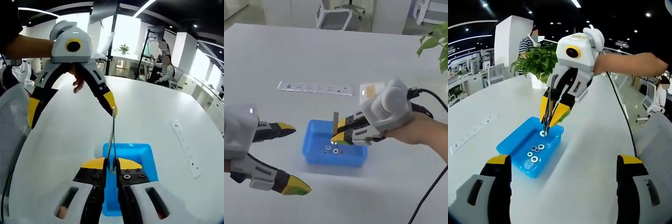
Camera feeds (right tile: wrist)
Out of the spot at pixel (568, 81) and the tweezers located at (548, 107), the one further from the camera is the spot at pixel (568, 81).
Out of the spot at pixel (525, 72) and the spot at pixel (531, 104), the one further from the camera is the spot at pixel (525, 72).
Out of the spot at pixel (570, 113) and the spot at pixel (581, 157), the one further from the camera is the spot at pixel (570, 113).
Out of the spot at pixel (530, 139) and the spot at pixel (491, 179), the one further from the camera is the spot at pixel (530, 139).
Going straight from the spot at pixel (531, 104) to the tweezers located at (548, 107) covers 35.9 centimetres.
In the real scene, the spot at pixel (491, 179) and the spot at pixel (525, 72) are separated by 67.8 centimetres, point to point.
